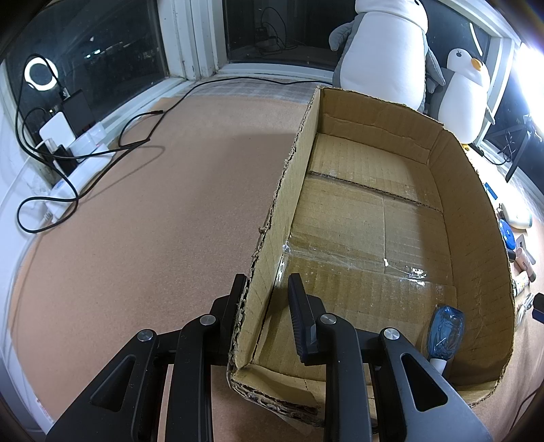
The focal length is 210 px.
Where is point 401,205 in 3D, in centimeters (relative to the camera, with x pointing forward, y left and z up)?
(16.8, -12.5, 2.0)

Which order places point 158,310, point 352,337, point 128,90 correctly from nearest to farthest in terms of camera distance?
point 352,337 < point 158,310 < point 128,90

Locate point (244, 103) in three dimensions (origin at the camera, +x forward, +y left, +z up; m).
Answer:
(0.294, 0.039, 0.198)

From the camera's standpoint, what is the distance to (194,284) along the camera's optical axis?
136 mm

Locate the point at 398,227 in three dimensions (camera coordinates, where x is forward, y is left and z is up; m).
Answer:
(0.155, -0.112, -0.001)

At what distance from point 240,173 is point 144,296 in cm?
13.9

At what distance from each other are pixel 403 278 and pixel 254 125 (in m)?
0.240

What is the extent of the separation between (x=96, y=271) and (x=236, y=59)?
55.0 centimetres

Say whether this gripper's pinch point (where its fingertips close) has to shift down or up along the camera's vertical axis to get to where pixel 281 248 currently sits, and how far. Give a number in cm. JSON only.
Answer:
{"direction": "up", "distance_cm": 2.2}

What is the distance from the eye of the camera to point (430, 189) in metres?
0.177

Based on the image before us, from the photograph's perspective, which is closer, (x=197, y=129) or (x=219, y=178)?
(x=219, y=178)

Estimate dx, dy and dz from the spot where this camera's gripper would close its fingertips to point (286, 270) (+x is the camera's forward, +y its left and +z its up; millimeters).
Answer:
(5, -12, 6)

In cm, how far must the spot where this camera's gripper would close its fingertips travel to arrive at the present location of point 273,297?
1.1

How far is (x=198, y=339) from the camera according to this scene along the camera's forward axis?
65 mm

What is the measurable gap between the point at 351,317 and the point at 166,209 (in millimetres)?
171

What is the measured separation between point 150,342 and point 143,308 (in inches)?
3.12

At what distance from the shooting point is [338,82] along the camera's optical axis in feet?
0.953

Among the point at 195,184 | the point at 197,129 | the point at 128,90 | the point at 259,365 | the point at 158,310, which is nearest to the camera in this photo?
the point at 259,365

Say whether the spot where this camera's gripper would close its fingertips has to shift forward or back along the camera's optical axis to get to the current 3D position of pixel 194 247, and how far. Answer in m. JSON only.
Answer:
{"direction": "forward", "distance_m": 0.022}

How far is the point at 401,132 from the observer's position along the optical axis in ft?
0.627

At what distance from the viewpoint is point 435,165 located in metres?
0.184

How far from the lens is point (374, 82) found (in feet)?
0.797

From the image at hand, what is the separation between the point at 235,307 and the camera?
0.084m

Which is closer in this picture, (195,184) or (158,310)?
(158,310)

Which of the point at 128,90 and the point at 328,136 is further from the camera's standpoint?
the point at 128,90

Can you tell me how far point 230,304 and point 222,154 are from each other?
6.88 inches

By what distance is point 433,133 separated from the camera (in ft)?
0.559
